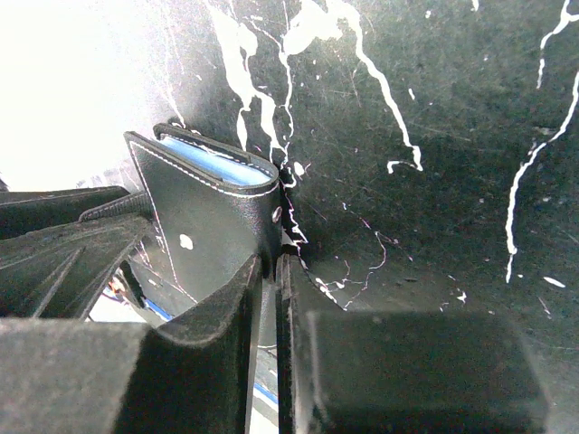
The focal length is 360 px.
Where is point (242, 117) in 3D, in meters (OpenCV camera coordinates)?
(-0.017, -0.037, 0.128)

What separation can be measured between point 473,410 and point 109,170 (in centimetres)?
25.5

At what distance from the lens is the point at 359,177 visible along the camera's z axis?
4.28 inches

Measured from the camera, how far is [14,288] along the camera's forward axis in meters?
0.16

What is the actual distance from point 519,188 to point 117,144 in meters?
0.20

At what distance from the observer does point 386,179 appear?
0.10m

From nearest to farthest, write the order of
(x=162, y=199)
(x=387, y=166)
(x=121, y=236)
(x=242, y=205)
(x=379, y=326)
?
(x=379, y=326), (x=387, y=166), (x=242, y=205), (x=162, y=199), (x=121, y=236)

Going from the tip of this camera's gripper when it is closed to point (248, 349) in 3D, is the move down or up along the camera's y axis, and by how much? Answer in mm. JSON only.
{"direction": "down", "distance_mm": 22}

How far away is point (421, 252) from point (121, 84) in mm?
154

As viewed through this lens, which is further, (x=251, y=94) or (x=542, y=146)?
(x=251, y=94)

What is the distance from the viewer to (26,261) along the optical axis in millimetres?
157

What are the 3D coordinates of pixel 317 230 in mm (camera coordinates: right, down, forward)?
(11, 4, 135)

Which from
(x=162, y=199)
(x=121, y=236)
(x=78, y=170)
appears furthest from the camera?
(x=78, y=170)

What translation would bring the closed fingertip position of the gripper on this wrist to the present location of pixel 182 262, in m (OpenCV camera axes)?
(-0.051, 0.006, 0.046)

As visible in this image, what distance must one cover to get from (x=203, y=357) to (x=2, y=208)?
165 millimetres

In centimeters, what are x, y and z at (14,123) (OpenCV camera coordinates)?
(-25.6, -9.0, 32.7)

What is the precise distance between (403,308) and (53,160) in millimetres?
323

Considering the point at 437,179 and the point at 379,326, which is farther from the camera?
the point at 437,179

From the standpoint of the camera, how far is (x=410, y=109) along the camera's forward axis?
88 millimetres

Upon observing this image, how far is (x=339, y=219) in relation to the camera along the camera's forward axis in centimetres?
12.4

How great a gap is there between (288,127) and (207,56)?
0.127 ft

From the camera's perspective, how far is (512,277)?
94mm

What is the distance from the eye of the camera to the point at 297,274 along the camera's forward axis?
115mm

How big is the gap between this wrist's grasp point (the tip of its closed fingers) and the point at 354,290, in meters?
0.04

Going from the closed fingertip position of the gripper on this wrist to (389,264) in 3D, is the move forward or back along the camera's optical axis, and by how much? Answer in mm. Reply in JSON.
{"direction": "back", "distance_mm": 29}

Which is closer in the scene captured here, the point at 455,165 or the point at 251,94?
the point at 455,165

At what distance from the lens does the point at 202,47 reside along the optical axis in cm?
12.1
